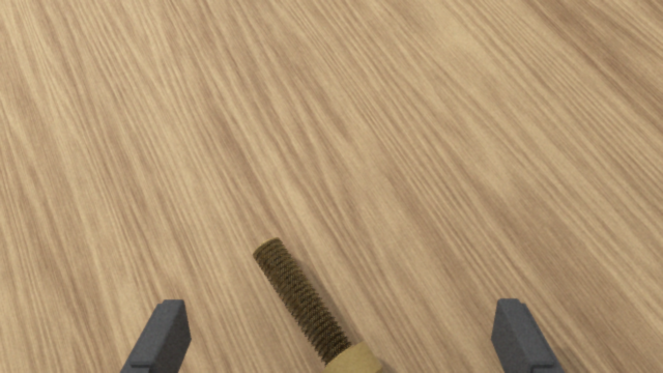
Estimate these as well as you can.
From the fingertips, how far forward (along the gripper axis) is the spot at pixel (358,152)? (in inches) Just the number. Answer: 2
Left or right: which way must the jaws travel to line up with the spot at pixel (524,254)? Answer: right
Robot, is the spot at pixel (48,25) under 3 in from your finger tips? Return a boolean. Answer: false
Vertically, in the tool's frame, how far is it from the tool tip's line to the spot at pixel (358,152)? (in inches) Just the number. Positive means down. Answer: -1
